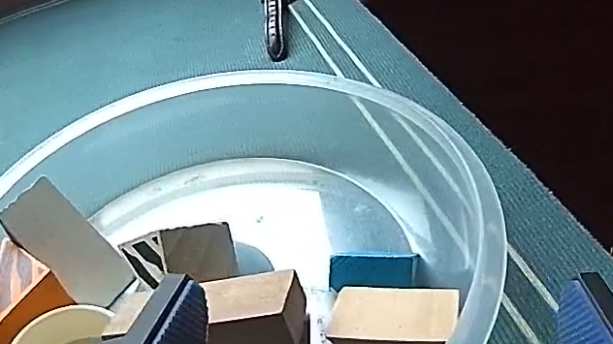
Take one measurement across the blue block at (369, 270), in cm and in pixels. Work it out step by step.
Actual size ≈ 3.1 cm
Edges: (330, 272), (416, 268)
Size in the image = sqrt((416 - 330)^2 + (272 - 268)^2) = 86 px
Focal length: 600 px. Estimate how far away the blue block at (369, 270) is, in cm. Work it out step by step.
Depth = focal length * actual size / size in the image = 600 * 3.1 / 86 = 21.6 cm
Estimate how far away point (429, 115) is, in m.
0.252
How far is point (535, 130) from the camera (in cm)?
58.7
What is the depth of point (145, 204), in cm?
27.4
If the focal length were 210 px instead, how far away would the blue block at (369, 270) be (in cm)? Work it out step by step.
Depth = focal length * actual size / size in the image = 210 * 3.1 / 86 = 7.6 cm
